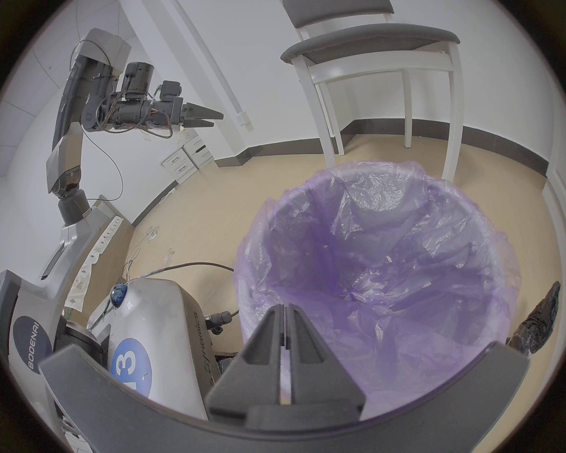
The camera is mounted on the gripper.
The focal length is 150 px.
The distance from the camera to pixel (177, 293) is 19.2 centimetres.
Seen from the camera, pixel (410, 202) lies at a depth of 13.2 centimetres.
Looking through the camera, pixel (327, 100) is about 50.6 centimetres away.
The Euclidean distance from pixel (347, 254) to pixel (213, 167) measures 193.3 centimetres.
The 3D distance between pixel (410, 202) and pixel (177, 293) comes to 32.7 centimetres.
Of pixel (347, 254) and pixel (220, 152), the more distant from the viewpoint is pixel (220, 152).
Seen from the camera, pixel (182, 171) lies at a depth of 205.9 centimetres.
